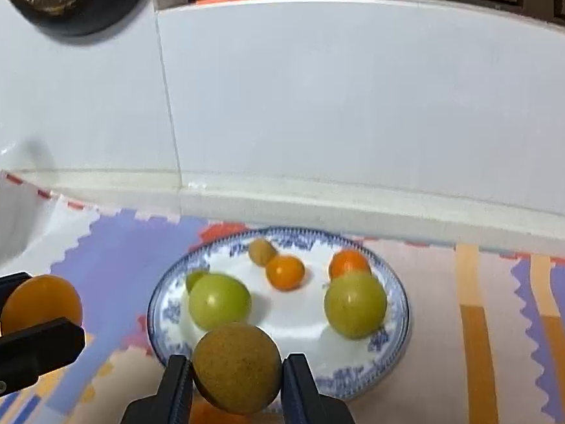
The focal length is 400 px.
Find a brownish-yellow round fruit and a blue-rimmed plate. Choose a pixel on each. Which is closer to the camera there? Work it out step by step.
Brownish-yellow round fruit: at (235, 357), depth ≈ 11.0 cm
Blue-rimmed plate: at (347, 366), depth ≈ 27.4 cm
Depths: 11.0 < 27.4
Closer: brownish-yellow round fruit
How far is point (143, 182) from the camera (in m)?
0.475
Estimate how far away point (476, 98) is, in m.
0.293
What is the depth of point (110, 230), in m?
0.475
